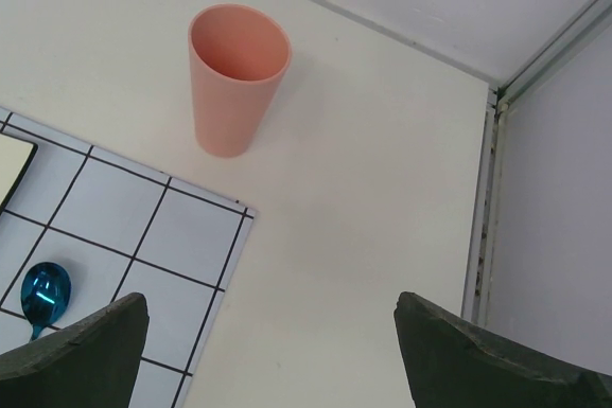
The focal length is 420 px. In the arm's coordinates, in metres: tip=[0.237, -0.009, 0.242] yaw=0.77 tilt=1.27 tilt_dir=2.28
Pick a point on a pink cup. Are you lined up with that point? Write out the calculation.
Pink cup: pixel (241, 50)
Where the gripper would land if lowered vertically: (219, 367)
Error right in the picture ~ 0.000 m
Error up in the picture ~ 0.283 m
Picture right, in the arm's axes = (cos(yaw), sin(yaw)) = (cos(0.77), sin(0.77)) = (0.718, 0.696)
Picture up, in the arm's axes = (-sin(yaw), cos(yaw)) = (-0.696, 0.718)
Move = error right * picture right + error up * picture up = 0.000 * (0.718, 0.696) + 0.283 * (-0.696, 0.718) = (-0.197, 0.203) m
Target = tip + move = (0.237, -0.009) + (-0.197, 0.203) = (0.040, 0.194) m
Length of the move = sqrt((-0.197)**2 + 0.203**2) = 0.283 m
Lined up (within 0.02 m)? 0.283 >= 0.02, so no
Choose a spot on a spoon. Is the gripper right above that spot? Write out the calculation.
Spoon: pixel (47, 288)
Where the gripper would land if lowered vertically: (219, 367)
Error right in the picture ~ -0.145 m
Error up in the picture ~ 0.056 m
Picture right, in the arm's axes = (cos(yaw), sin(yaw)) = (cos(0.77), sin(0.77)) = (0.718, 0.696)
Picture up, in the arm's axes = (-sin(yaw), cos(yaw)) = (-0.696, 0.718)
Move = error right * picture right + error up * picture up = -0.145 * (0.718, 0.696) + 0.056 * (-0.696, 0.718) = (-0.143, -0.061) m
Target = tip + move = (0.237, -0.009) + (-0.143, -0.061) = (0.094, -0.070) m
Length of the move = sqrt((-0.143)**2 + (-0.061)**2) = 0.155 m
Lined up (within 0.02 m)? 0.155 >= 0.02, so no
